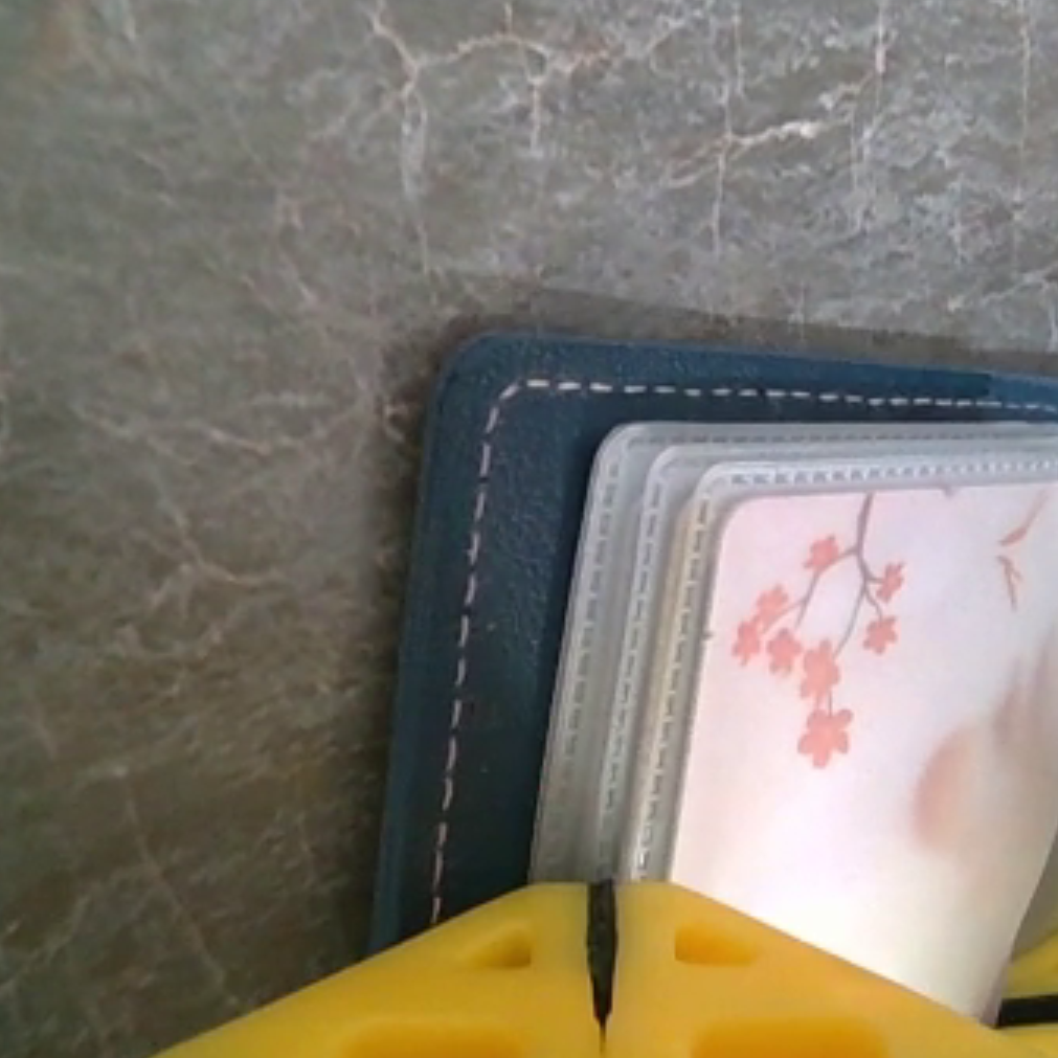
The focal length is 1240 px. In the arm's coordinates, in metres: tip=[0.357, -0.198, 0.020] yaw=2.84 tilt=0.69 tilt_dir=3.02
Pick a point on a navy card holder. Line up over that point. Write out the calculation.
Navy card holder: at (481, 648)
Where the gripper would land: (530, 891)
Gap right in the image: about -0.005 m
Gap up in the image: about 0.026 m
Image right, in the arm's axes = (cos(yaw), sin(yaw)) = (cos(2.84), sin(2.84)) = (-0.955, 0.297)
Image up, in the arm's axes = (-sin(yaw), cos(yaw)) = (-0.297, -0.955)
Move = gap right * image right + gap up * image up = -0.005 * (-0.955, 0.297) + 0.026 * (-0.297, -0.955) = (-0.003, -0.026) m
Goal = tip + move = (0.357, -0.198) + (-0.003, -0.026) = (0.354, -0.224) m
Length of the move = sqrt((-0.003)^2 + (-0.026)^2) = 0.026 m
Lined up to begin with (within 0.02 m)? 0.026 >= 0.02, so no
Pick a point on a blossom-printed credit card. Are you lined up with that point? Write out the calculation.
Blossom-printed credit card: at (883, 682)
Where the gripper would land: (530, 891)
Gap right in the image: about 0.030 m
Gap up in the image: about 0.014 m
Image right, in the arm's axes = (cos(yaw), sin(yaw)) = (cos(2.84), sin(2.84)) = (-0.955, 0.297)
Image up, in the arm's axes = (-sin(yaw), cos(yaw)) = (-0.297, -0.955)
Move = gap right * image right + gap up * image up = 0.030 * (-0.955, 0.297) + 0.014 * (-0.297, -0.955) = (-0.033, -0.004) m
Goal = tip + move = (0.357, -0.198) + (-0.033, -0.004) = (0.324, -0.202) m
Length of the move = sqrt((-0.033)^2 + (-0.004)^2) = 0.033 m
Lined up (within 0.02 m)? 0.033 >= 0.02, so no
